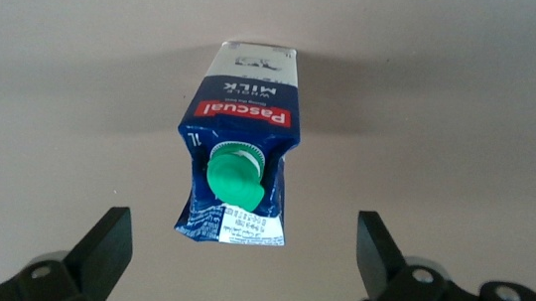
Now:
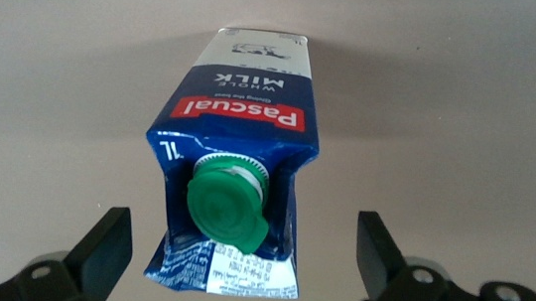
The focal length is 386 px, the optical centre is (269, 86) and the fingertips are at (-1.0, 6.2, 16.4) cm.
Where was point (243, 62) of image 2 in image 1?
[244, 73]
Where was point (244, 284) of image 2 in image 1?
[246, 235]
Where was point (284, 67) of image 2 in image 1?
[276, 77]
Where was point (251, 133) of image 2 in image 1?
[252, 128]
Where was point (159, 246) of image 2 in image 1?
[187, 208]
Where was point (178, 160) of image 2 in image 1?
[200, 146]
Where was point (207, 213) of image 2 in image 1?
[221, 183]
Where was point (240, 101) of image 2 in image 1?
[244, 105]
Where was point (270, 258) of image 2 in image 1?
[265, 215]
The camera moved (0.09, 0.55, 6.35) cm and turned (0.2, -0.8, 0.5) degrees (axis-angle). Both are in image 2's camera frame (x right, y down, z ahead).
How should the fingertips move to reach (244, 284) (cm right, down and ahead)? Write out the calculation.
In image 1: (246, 235)
Lens distortion: small
Corrected for the turn = (246, 235) rotated by (-0.2, 0.8, -0.5) degrees = (253, 237)
Disparity in y = 237 - 284 = -47 px
Pixels from centre = 237 - 86 = 151 px
Depth = (focal length · move down - pixels from centre · move ahead) / disparity = (386 · 0.55 - 151 · 6.35) / (-47) = (212.3 - 958.85) / (-47) = -746.55 / (-47) = 15.9 cm
Right of the camera = (x - centre x) · depth / focal length = (244 - 269) · 15.9 / 386 = -1.0 cm
Down from the camera = (y - centre y) · depth / focal length = (284 - 86) · 15.9 / 386 = 8.2 cm
From the fingertips = (right, down, depth) - fingertips = (-1.0, 8.2, 15.9) - (-1.0, 6.2, 16.4) = (0.0, 2.0, -0.5) cm
Between the fingers? no
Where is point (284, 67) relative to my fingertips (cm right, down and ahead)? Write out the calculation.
In image 1: (276, 77)
Lens distortion: small
Corrected for the turn = (276, 77) rotated by (-0.2, 0.8, -0.5) degrees = (281, 78)
Disparity in y = 78 - 67 = 11 px
Pixels from centre = 78 - 86 = -8 px
Depth = (focal length · move down - pixels from centre · move ahead) / disparity = (386 · 0.55 - (-8) · 6.35) / 11 = (212.3 - (-50.8)) / 11 = 263.1 / 11 = 23.9 cm
Right of the camera = (x - centre x) · depth / focal length = (284 - 269) · 23.9 / 386 = 0.9 cm
Down from the camera = (y - centre y) · depth / focal length = (67 - 86) · 23.9 / 386 = -1.2 cm
From the fingertips = (right, down, depth) - fingertips = (0.9, -1.2, 23.9) - (-1.0, 6.2, 16.4) = (1.9, -7.4, 7.5) cm
Between the fingers? no
